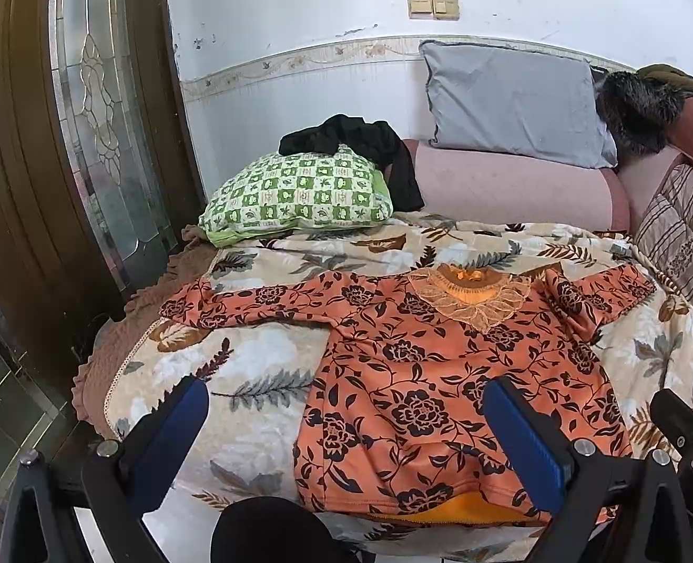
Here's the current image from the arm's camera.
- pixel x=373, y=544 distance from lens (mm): 395
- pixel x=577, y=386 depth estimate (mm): 384
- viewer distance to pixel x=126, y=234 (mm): 975
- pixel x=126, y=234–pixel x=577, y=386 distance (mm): 1344
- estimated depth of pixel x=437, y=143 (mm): 930
